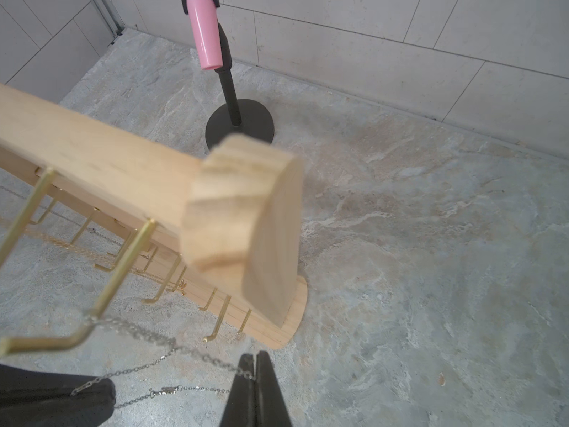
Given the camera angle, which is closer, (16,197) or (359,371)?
(359,371)

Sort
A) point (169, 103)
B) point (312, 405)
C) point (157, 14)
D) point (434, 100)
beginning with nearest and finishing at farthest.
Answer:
point (312, 405) → point (434, 100) → point (169, 103) → point (157, 14)

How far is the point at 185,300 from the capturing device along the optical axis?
305mm

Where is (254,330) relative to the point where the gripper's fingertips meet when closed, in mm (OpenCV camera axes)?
(-26, 78, 193)

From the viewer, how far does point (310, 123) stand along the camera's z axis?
41.1 cm

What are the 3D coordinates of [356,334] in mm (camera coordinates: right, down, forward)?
(82, 133, 288)

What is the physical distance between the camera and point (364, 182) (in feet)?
1.192

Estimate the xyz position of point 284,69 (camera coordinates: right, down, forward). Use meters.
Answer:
(-0.004, -0.248, 0.461)

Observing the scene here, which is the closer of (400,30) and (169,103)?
(400,30)

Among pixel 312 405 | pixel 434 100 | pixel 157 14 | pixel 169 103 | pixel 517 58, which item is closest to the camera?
pixel 312 405

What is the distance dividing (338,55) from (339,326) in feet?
1.206

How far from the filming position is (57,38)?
1.575 ft

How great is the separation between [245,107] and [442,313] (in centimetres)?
38.4

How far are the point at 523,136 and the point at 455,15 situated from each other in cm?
18.6

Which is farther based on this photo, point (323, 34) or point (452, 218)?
point (323, 34)

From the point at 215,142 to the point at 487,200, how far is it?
38.6 centimetres

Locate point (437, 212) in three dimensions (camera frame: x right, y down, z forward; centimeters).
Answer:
(19.6, 0.1, 34.2)

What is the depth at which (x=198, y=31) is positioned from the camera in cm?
21.9

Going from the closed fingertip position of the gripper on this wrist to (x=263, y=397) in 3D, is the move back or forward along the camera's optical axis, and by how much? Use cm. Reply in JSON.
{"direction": "back", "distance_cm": 2.5}

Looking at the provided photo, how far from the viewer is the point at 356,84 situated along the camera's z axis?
0.414m

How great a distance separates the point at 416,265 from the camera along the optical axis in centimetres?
31.7

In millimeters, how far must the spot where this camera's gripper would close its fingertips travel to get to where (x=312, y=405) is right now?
224

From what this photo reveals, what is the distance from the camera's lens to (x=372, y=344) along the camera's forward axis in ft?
0.931

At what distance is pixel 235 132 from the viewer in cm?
39.1

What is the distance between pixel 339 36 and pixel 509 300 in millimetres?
378

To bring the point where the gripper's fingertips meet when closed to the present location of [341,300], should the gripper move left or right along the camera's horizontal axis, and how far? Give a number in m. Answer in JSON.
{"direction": "right", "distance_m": 0.080}

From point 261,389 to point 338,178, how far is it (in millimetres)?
324
